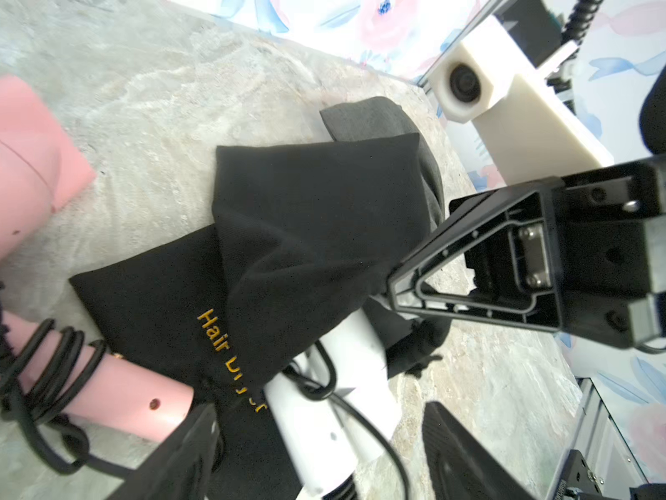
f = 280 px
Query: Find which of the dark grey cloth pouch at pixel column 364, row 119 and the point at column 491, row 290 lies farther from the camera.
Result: the dark grey cloth pouch at pixel column 364, row 119
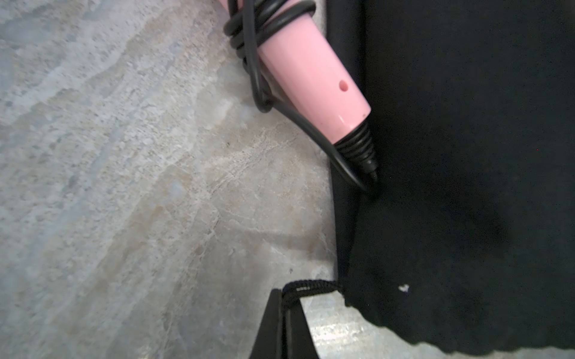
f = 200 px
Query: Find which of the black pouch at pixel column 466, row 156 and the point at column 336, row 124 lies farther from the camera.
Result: the point at column 336, row 124
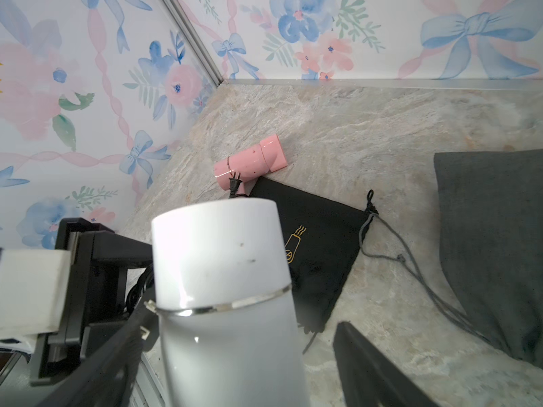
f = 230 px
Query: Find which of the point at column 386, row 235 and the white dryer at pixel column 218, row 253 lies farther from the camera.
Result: the point at column 386, row 235
